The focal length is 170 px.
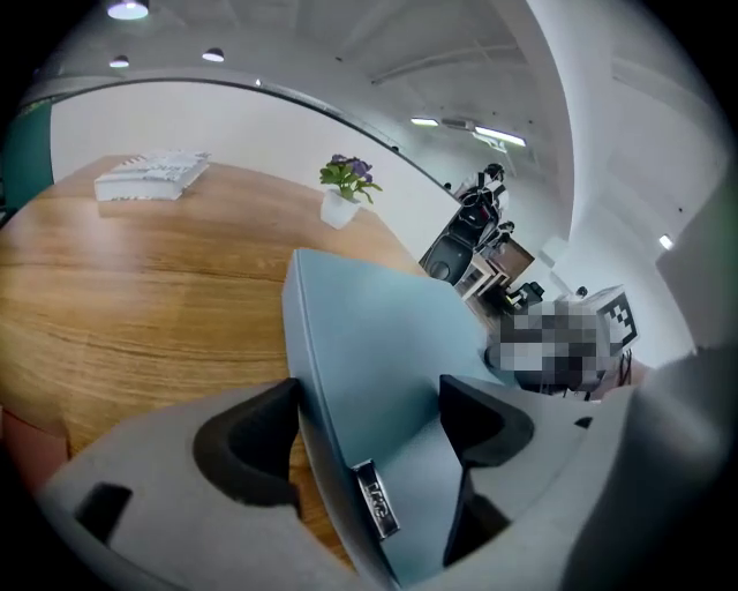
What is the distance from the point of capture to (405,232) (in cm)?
80.5

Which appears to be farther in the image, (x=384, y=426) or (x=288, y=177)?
(x=288, y=177)

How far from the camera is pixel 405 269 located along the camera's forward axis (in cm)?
39.8

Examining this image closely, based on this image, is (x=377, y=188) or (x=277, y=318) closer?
(x=277, y=318)

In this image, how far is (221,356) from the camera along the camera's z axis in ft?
0.348

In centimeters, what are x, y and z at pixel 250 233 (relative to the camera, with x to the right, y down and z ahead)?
(-16.9, -8.6, 21.7)

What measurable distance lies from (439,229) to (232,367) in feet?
3.222

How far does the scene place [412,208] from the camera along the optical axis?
0.711 m

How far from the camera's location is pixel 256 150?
364 mm

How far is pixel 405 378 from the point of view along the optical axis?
3.82 inches

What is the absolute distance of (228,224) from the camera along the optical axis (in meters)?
0.206

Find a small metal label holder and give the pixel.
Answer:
(377,515)

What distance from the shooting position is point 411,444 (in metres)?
0.068

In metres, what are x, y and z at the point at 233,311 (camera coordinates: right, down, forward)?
(-0.123, 0.017, 0.135)

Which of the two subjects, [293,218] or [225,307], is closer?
[225,307]

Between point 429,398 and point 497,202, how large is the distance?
1.438 metres

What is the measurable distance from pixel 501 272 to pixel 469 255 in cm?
262.2

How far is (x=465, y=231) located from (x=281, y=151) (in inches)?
51.02
